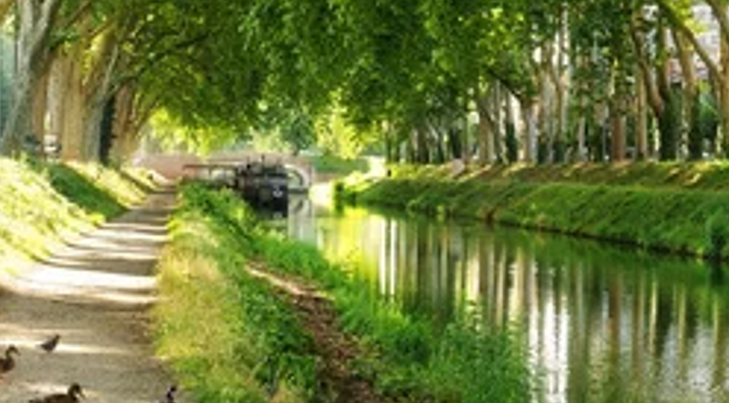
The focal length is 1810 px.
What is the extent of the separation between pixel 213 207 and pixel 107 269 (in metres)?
14.4

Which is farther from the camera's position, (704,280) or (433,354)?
(704,280)

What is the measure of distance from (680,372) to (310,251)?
14114 millimetres

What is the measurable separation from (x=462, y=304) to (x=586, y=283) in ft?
26.0

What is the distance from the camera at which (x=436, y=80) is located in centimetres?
4452

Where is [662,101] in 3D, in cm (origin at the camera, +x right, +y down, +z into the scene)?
(995, -333, 6035)

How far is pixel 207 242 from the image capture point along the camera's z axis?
2681 cm

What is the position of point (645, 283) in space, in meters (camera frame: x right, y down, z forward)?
(5.38, 1.58, 34.68)

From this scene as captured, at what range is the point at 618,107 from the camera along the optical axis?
66047 millimetres

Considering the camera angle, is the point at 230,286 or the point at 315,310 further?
the point at 315,310

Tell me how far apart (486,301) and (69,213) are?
11.5 meters

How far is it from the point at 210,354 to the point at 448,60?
19.6m

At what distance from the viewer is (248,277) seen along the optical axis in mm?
24074

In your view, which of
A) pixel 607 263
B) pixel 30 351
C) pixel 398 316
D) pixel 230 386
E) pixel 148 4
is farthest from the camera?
pixel 148 4

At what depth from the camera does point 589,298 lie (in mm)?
31257

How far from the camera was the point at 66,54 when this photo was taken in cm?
6259

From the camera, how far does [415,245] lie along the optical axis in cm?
5048

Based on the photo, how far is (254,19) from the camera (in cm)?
3575

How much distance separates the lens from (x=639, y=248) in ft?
153

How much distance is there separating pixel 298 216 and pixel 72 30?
24594mm

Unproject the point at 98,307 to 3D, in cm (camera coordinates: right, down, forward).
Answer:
(-302, 120, 2063)

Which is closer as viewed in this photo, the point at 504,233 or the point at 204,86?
the point at 504,233

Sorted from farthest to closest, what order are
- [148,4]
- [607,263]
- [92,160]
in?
[92,160]
[148,4]
[607,263]
